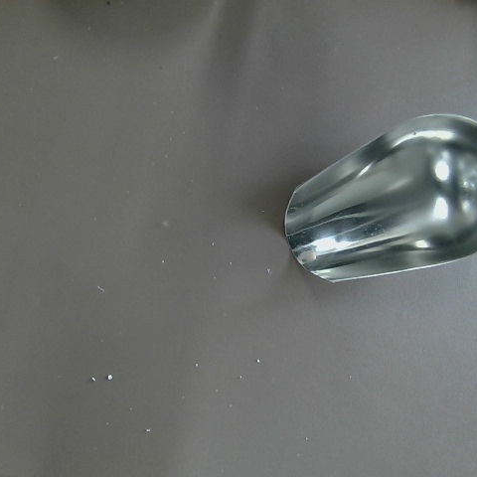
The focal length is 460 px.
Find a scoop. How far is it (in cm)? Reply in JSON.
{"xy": [421, 196], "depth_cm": 31.4}
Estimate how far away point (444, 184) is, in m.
0.31
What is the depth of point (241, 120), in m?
0.34
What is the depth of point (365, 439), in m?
0.32
